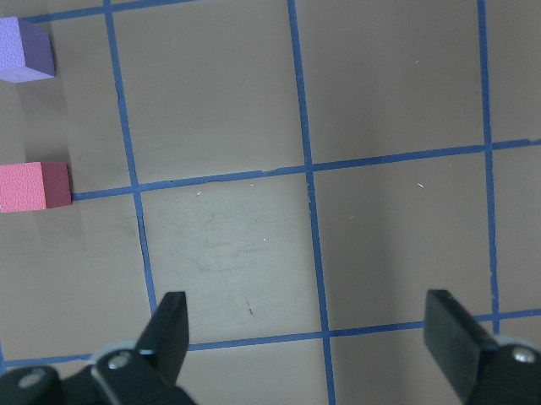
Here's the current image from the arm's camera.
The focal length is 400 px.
Query: For this image, determine the depth of point (137, 325).
(1) 565 mm
(2) 2518 mm
(3) 1193 mm
Result: 1
Query: What's the depth to point (112, 50)?
(1) 1091 mm
(2) 249 mm
(3) 521 mm
Result: 3
Query: How far does the camera sit from point (210, 290)?
(1) 557 mm
(2) 841 mm
(3) 244 mm
(4) 368 mm
Result: 1
Query: Judging from the image, how far is point (137, 325) from point (210, 290)?
(1) 119 mm
(2) 258 mm
(3) 25 mm
(4) 55 mm
Result: 1
Query: Is the gap between the camera and point (215, 40) smaller than 300 mm?
(1) Yes
(2) No
Result: 2
Query: What's the depth to point (176, 60)?
(1) 521 mm
(2) 759 mm
Result: 1
